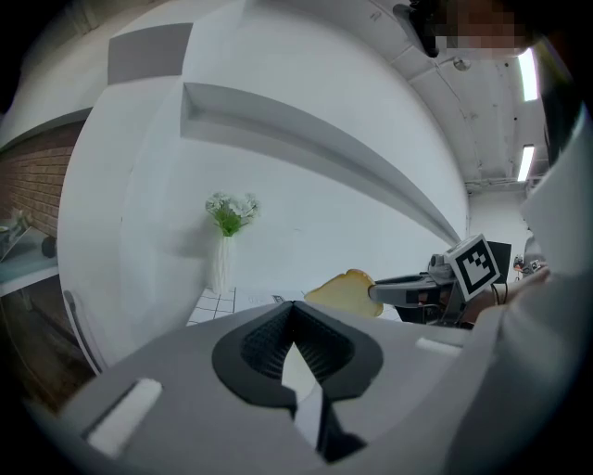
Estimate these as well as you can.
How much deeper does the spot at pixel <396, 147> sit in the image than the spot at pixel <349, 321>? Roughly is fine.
22 inches
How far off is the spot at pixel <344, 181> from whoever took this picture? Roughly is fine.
27 inches
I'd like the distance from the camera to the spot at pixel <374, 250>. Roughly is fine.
32 inches
